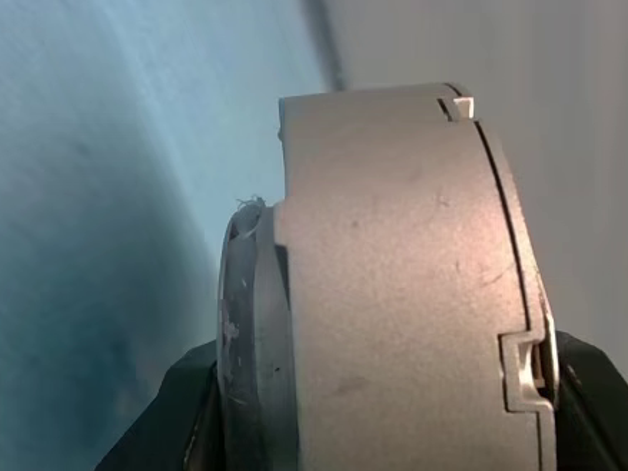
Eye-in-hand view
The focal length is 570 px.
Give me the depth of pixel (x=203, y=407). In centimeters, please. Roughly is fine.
7 centimeters.

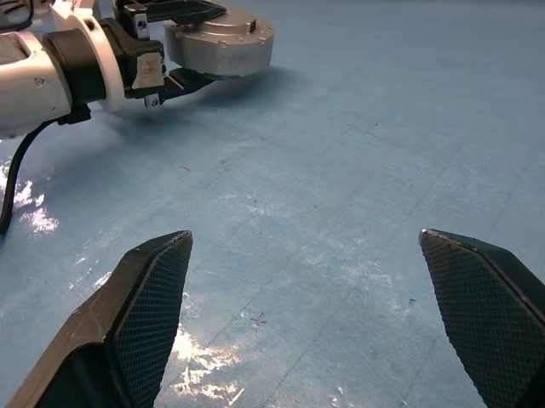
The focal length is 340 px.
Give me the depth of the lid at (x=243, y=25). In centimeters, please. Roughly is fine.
27 centimeters.

